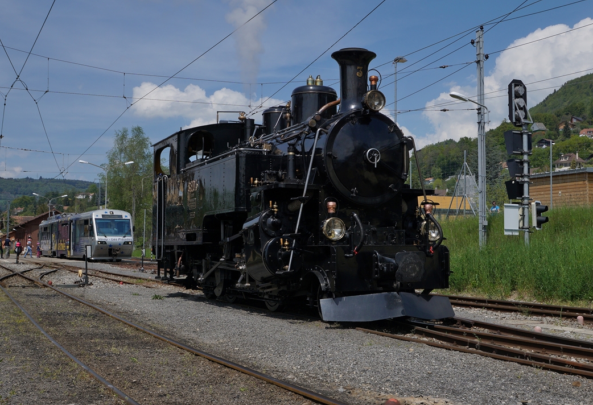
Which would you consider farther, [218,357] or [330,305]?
[330,305]

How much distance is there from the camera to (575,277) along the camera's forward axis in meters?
9.92

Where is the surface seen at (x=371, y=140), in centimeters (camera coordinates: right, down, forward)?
(117, -97, 832)

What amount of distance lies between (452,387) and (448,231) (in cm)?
1265

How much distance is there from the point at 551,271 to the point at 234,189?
629 centimetres

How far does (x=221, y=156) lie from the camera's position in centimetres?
1000

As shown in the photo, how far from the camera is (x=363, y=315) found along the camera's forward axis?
737 cm

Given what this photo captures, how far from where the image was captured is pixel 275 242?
7901 mm

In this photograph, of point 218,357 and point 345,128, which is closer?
point 218,357

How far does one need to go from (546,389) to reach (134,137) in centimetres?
5096

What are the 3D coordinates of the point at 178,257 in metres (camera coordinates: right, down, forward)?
(-2.68, 1.25, 12.28)

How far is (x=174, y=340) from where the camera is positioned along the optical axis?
6.92 metres

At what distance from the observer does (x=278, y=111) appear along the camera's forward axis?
1105cm

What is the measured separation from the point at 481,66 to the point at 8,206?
193 feet

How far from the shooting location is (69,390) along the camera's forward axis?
4780 mm

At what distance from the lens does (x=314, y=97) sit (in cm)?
961

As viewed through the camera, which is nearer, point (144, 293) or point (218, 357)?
point (218, 357)

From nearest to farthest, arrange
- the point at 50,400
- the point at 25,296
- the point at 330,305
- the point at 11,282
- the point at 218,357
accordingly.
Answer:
the point at 50,400 → the point at 218,357 → the point at 330,305 → the point at 25,296 → the point at 11,282

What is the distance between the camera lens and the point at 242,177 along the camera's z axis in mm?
9099

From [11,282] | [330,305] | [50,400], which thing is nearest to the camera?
[50,400]

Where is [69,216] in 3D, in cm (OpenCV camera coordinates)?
(-1383, 85, 3281)

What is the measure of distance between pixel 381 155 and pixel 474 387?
4308 millimetres

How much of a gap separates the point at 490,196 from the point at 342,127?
150 ft
